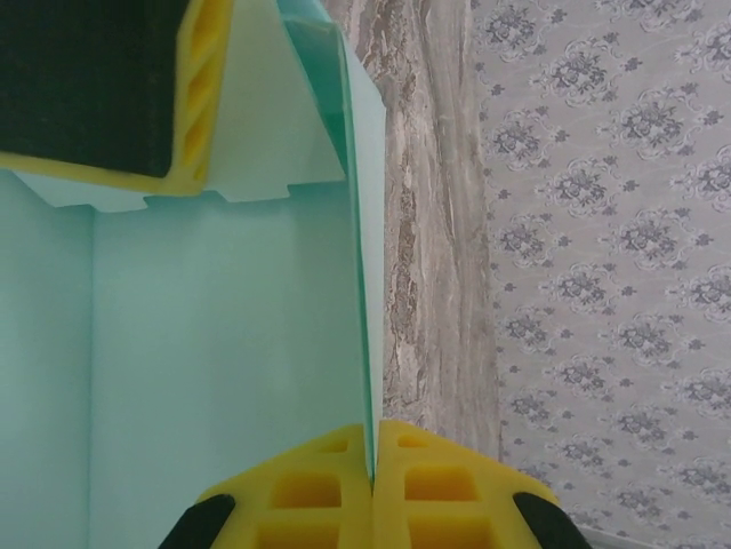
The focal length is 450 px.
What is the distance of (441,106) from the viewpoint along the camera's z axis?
39.4 centimetres

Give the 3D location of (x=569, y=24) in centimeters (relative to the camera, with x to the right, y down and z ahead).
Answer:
(20.1, -24.8, 43.8)

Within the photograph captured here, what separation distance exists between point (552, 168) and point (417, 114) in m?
0.21

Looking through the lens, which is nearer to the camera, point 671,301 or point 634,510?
point 671,301

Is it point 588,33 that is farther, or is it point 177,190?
point 588,33

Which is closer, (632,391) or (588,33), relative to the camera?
(588,33)

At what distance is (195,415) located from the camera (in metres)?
0.14

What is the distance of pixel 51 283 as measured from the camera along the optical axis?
0.442 ft

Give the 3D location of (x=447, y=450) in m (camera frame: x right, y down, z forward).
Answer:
(0.014, 0.030, 0.077)

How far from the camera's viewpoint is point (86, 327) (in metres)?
0.14

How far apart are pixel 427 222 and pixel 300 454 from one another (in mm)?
313

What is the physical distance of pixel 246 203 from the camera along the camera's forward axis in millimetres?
139

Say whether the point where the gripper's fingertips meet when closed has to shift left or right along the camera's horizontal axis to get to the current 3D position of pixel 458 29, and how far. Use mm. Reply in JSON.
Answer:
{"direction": "right", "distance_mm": 87}

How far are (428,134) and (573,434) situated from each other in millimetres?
444

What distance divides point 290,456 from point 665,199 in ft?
1.64

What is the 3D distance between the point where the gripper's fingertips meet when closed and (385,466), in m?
0.02

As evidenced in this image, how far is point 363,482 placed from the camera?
0.07 meters

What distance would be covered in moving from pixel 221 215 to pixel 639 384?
54.7 centimetres

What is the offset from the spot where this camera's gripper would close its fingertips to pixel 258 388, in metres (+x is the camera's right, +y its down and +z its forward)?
(-0.034, -0.001, 0.043)

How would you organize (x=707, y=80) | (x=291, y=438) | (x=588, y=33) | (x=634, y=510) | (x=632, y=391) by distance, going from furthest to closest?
(x=634, y=510)
(x=632, y=391)
(x=588, y=33)
(x=707, y=80)
(x=291, y=438)

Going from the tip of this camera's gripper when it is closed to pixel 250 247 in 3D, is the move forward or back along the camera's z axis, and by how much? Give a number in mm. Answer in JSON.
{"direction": "forward", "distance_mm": 44}

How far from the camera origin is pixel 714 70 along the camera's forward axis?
0.40m

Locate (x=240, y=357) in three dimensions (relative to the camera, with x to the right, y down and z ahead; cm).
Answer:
(-3.9, 2.5, 13.8)

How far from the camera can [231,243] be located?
0.14 m

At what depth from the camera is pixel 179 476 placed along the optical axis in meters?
0.14

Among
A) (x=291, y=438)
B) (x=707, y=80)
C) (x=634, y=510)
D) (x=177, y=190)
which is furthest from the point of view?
(x=634, y=510)

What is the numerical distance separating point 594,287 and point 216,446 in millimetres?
483
